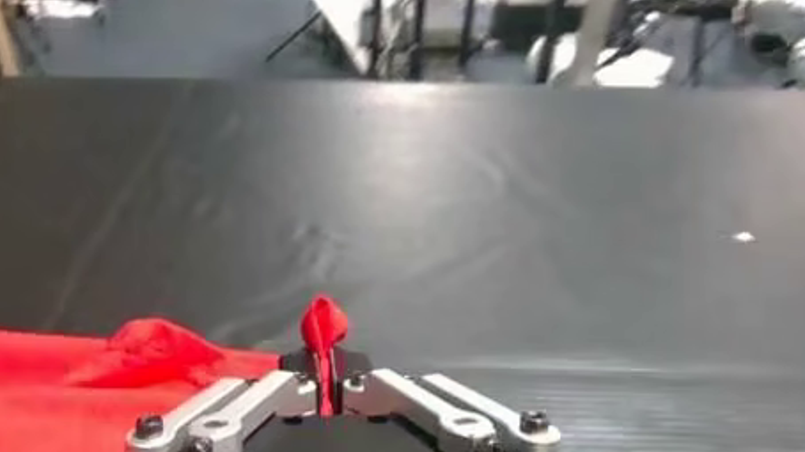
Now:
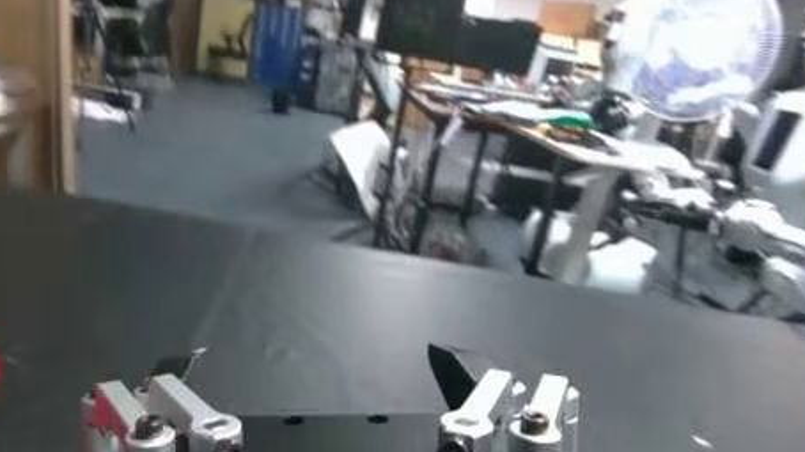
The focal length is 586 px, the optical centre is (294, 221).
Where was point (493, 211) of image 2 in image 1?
[494, 48]
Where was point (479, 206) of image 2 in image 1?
[478, 44]
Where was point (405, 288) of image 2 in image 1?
[372, 117]
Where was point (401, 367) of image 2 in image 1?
[365, 206]
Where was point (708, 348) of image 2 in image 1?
[743, 131]
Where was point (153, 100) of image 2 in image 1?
out of view
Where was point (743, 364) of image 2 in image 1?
[788, 143]
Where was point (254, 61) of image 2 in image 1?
out of view
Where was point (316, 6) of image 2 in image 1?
out of view
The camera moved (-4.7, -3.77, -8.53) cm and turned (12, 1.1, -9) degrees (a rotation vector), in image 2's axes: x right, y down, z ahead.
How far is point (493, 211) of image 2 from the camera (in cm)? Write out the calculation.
In image 1: (494, 48)
Lens distortion: small
Corrected for the turn = (494, 48) rotated by (-12, -1.1, 9) degrees = (489, 206)
Parallax in y = 206 - 211 = -5 px, too small to triangulate
Depth by eye: about 363.8 cm
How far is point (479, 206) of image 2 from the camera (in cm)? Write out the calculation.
In image 1: (478, 44)
Lens distortion: small
Corrected for the turn = (478, 44) rotated by (-12, -1.1, 9) degrees = (475, 200)
Parallax in y = 200 - 206 = -6 px, too small to triangulate
Depth by eye: about 367.4 cm
